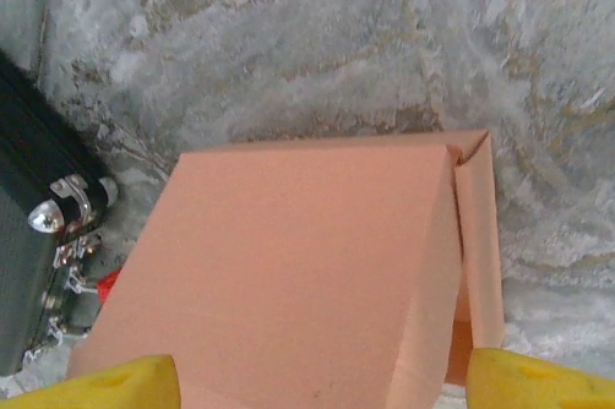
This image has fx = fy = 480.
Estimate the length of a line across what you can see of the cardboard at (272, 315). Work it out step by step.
True size: about 18.2 cm
Edges: (97, 322), (501, 306)
Size in pixels = sqrt((501 - 97)^2 + (322 - 306)^2) = 404 px
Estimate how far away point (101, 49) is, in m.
0.309
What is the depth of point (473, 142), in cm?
17.8
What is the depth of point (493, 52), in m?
0.188
